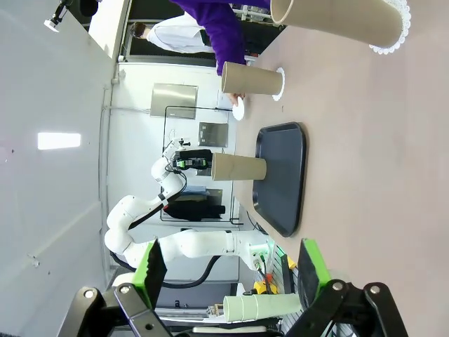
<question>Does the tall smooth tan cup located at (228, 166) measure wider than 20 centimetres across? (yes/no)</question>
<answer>no</answer>
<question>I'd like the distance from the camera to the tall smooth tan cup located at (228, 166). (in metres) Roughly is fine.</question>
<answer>approximately 0.72 metres</answer>
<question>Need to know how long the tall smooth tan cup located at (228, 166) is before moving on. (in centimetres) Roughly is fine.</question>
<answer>approximately 16 centimetres</answer>
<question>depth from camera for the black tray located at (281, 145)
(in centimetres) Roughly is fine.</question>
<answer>approximately 64 centimetres</answer>
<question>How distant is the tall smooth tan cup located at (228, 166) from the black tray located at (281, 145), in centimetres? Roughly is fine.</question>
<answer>approximately 17 centimetres</answer>
